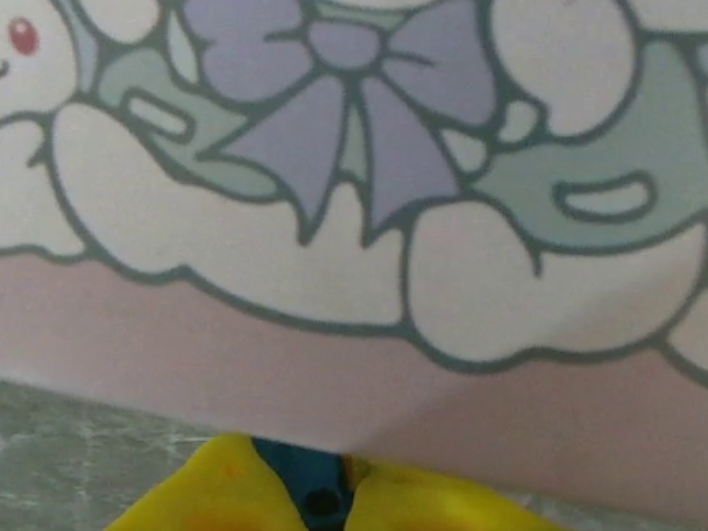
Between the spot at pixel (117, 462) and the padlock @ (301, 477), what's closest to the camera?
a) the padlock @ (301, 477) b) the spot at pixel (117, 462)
a
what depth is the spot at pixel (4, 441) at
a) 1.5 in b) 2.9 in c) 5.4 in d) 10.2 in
c
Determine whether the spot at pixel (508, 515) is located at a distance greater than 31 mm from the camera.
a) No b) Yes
b
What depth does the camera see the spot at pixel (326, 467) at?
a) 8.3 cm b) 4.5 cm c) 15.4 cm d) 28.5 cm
a
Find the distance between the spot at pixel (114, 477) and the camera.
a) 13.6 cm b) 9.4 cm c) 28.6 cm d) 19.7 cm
a
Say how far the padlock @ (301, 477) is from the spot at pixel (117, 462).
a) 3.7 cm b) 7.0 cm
b
